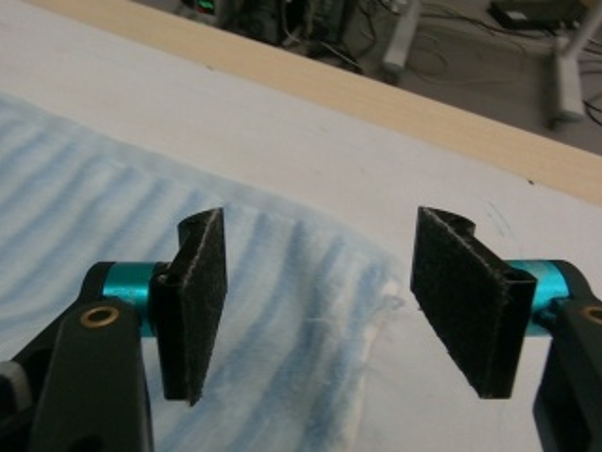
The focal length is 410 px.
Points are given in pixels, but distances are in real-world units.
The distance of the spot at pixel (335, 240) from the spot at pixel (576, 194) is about 5.4 inches.
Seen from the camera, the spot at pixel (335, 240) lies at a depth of 7.3 inches.
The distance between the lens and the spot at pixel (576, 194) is 8.8 inches.
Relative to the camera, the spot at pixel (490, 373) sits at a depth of 3.0 inches.
